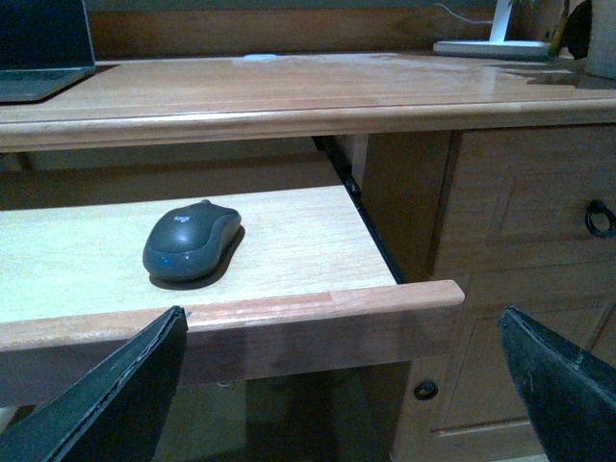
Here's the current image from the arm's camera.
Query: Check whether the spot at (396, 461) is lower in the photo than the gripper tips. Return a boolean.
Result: True
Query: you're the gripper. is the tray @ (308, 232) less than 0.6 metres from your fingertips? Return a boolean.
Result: True
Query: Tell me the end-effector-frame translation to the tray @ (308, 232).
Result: Left: 0.009 metres, down: 0.090 metres and forward: 0.205 metres
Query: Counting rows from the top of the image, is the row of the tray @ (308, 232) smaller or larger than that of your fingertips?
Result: Smaller
